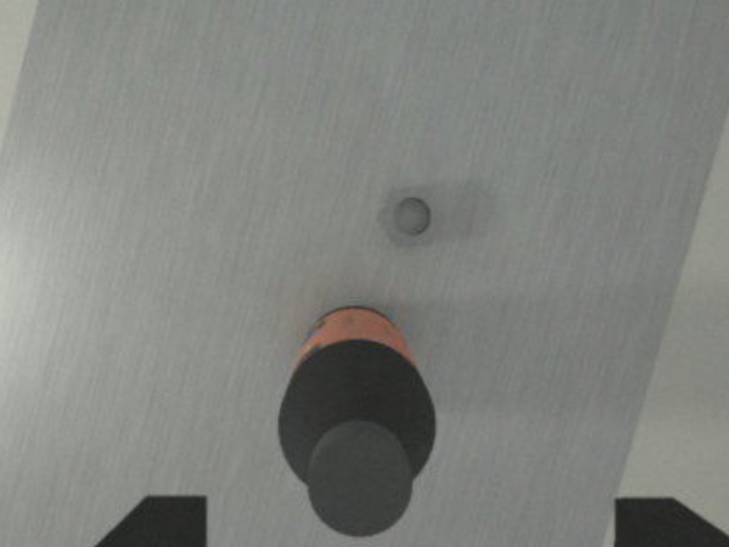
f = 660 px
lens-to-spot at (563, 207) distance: 37.2 cm
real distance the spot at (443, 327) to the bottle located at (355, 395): 16.3 cm
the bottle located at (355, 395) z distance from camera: 21.9 cm
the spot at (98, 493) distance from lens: 37.7 cm
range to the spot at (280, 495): 37.9 cm
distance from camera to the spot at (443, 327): 37.5 cm
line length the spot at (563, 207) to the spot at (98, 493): 31.0 cm
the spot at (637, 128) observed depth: 37.0 cm
